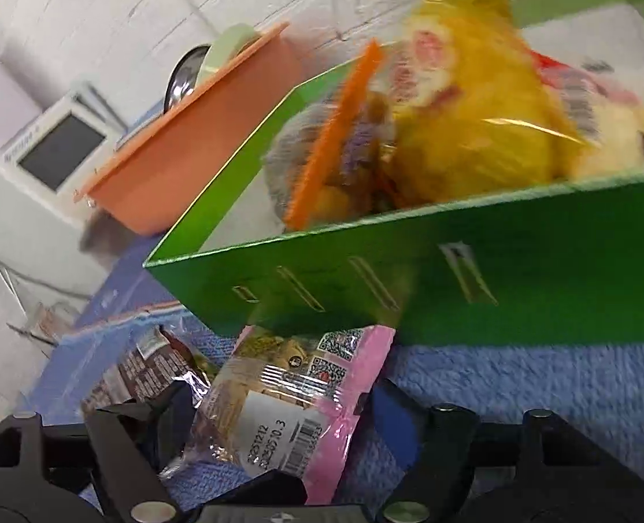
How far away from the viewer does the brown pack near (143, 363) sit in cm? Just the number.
23.3

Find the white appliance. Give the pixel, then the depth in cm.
(39, 155), 60.8 cm

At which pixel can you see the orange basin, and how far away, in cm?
(189, 144), 39.7 cm

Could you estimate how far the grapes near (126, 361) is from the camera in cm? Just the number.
Not in the image.

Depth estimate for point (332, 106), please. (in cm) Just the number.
14.8

